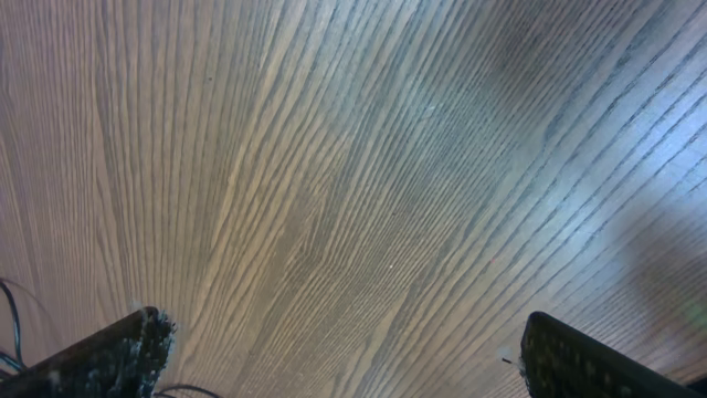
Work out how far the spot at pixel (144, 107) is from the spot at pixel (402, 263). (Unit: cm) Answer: Around 22.8 centimetres
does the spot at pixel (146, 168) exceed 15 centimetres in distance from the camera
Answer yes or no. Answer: Yes
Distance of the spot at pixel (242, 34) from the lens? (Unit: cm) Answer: Around 22.0 centimetres
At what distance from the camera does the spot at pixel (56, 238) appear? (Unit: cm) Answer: Around 38.7 centimetres
